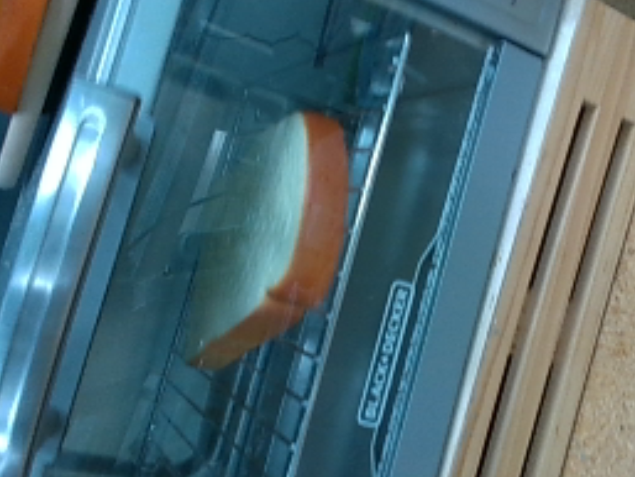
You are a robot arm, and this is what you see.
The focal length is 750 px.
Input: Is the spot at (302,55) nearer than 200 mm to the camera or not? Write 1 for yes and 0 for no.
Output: 0
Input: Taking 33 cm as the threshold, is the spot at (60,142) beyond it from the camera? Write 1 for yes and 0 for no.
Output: 0
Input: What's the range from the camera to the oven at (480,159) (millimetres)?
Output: It's about 328 mm away.
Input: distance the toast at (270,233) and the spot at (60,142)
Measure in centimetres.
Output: 11.2 cm
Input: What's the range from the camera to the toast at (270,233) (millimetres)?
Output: The depth is 334 mm.
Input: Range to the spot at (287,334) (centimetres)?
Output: The depth is 32.8 cm.
